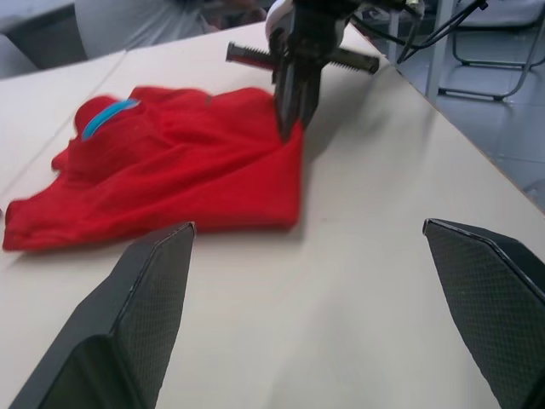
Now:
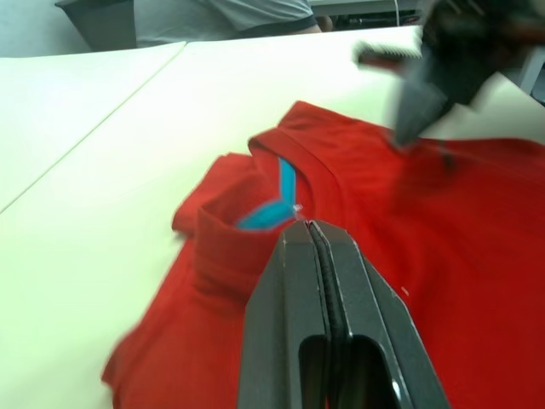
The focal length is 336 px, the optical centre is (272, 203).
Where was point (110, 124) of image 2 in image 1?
hidden
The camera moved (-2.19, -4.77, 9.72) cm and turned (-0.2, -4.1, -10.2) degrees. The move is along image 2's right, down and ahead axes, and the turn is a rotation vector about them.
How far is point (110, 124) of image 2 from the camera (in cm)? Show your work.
Match in image 1: hidden, so can't triangulate
Estimated depth ≈ 35.2 cm
